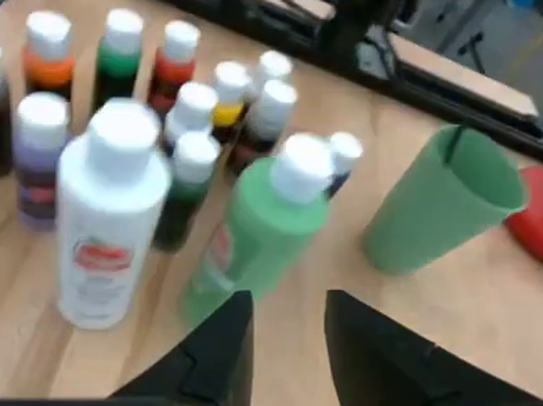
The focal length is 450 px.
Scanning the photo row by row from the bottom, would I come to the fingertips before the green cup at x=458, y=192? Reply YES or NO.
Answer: YES
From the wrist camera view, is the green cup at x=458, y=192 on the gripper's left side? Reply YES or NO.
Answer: NO
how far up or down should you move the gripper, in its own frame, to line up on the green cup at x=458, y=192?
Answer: down 27 millimetres
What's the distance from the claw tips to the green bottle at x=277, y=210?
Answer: 111 millimetres
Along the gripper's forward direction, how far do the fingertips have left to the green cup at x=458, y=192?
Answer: 204 millimetres
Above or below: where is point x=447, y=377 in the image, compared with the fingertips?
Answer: below
